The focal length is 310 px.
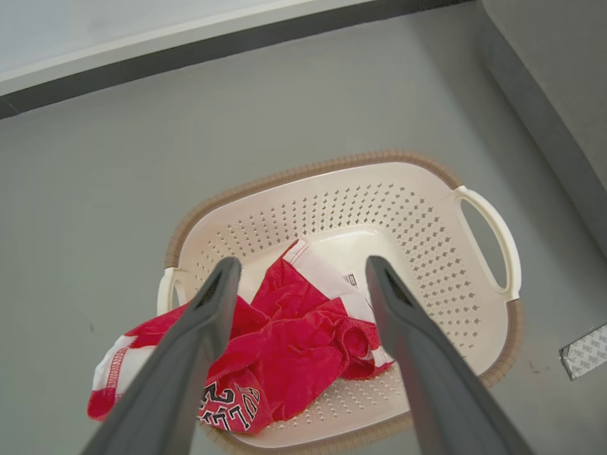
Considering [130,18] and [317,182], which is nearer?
[317,182]

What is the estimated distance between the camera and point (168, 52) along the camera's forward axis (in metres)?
0.495

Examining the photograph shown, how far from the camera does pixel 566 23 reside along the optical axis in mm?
358

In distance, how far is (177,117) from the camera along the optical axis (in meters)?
0.498

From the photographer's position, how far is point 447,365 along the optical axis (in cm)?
6.6

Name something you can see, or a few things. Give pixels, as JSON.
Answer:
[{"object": "red jersey", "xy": [282, 341]}]

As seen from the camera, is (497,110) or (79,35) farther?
(497,110)

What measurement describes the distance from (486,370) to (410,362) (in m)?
0.246

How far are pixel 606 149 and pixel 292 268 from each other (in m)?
0.404

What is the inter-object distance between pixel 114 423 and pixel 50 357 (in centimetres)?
45.3

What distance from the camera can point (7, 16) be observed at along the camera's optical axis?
368mm

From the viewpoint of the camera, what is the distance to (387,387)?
312mm

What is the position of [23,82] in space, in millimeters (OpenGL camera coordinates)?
(-418, 217, -438)

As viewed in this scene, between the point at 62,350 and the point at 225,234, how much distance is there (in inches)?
10.93

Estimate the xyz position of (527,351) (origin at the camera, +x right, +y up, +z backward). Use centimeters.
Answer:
(30.5, -16.8, -40.9)

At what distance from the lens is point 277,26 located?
521 millimetres

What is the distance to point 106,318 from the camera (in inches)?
15.40

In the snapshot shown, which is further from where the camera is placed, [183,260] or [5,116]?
[5,116]
